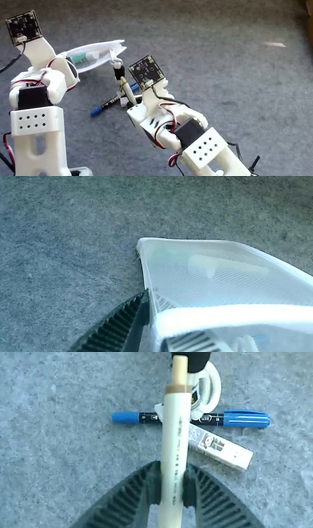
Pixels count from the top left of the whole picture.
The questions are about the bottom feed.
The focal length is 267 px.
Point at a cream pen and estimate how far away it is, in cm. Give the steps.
Position in the image: (176, 424)
Opposite edges: (162, 457), (186, 459)
Span in pixels = sqrt((186 - 162)^2 + (459 - 457)^2) = 24 px
Actual span ≈ 1.1 cm
Distance = focal length * actual span / span in pixels = 267 * 1.1 / 24 = 12.2 cm
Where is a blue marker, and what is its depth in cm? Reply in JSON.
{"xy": [235, 418], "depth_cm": 23.8}
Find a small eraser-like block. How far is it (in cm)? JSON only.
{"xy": [222, 448], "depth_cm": 22.4}
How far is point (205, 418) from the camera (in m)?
0.24
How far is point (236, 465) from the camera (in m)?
0.22
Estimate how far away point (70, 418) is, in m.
0.26
